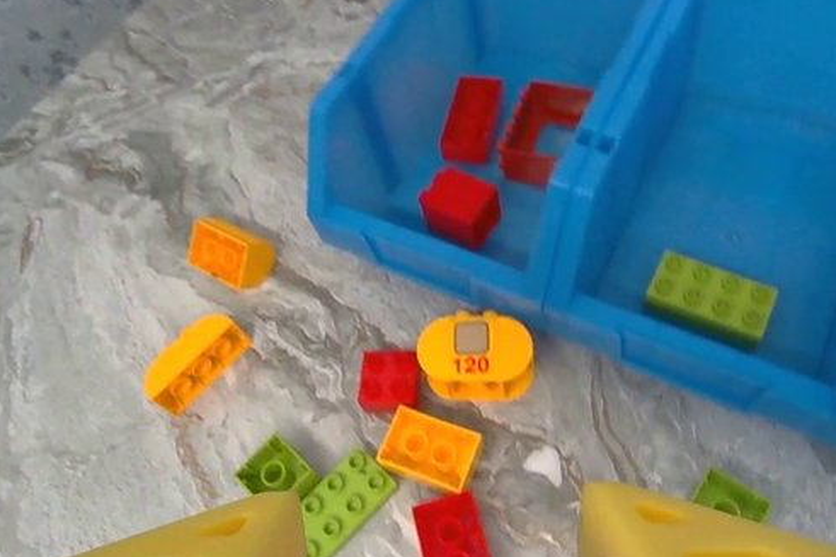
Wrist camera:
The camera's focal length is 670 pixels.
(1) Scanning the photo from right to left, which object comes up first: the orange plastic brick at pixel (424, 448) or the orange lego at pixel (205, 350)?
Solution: the orange plastic brick
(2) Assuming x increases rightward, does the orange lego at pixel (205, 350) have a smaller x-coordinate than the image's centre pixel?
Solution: yes
